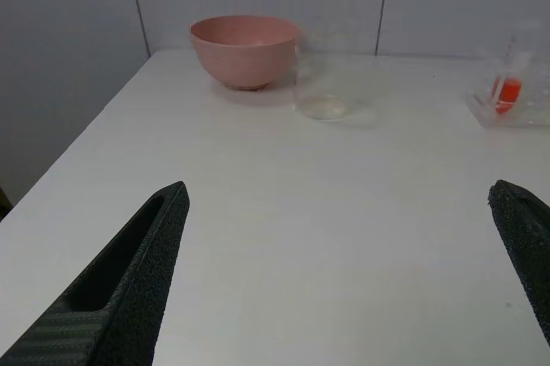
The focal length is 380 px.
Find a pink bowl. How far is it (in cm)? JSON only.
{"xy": [228, 48], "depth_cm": 47.2}
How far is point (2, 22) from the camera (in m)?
0.635
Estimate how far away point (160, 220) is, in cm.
9.8
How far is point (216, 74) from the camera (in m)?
0.520
